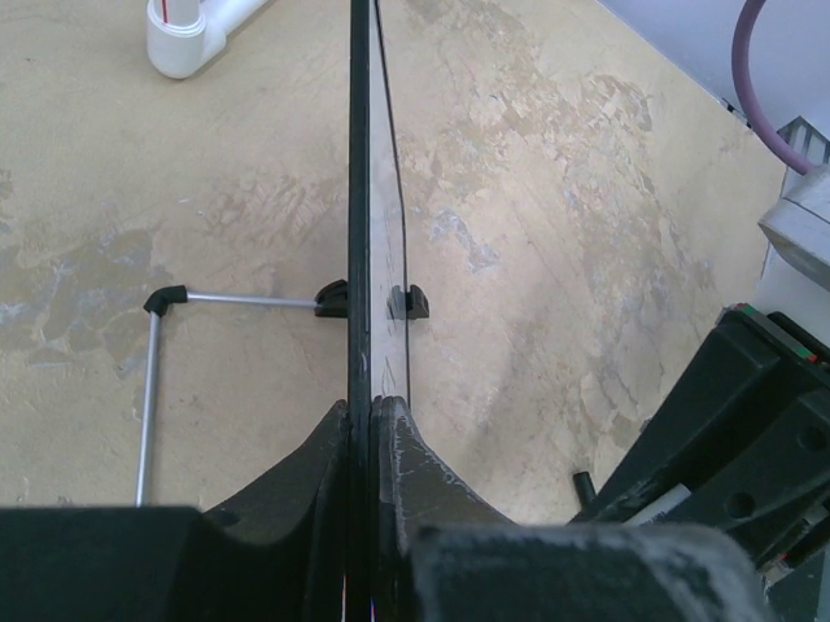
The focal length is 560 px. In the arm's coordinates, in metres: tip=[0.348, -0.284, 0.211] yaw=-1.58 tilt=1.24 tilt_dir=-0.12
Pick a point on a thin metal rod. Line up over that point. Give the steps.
Thin metal rod: at (153, 318)
Spot straight below the gripper: (282, 477)
Gap right in the picture ≈ -0.081 m
Gap up in the picture ≈ 0.085 m
Picture right, in the arm's axes = (cos(yaw), sin(yaw)) = (cos(-1.58), sin(-1.58)) = (-0.009, -1.000)
Picture up, in the arm's axes = (-sin(yaw), cos(yaw)) = (1.000, -0.009)
Move = gap right × picture right + gap up × picture up = -0.081 × (-0.009, -1.000) + 0.085 × (1.000, -0.009) = (0.086, 0.080) m
Goal = tip + move = (0.348, -0.284) + (0.086, 0.080) = (0.434, -0.204) m
Length of the move = √(0.086² + 0.080²) = 0.117 m
Lined up to begin with (within 0.02 m)? 0.117 ≥ 0.02, so no
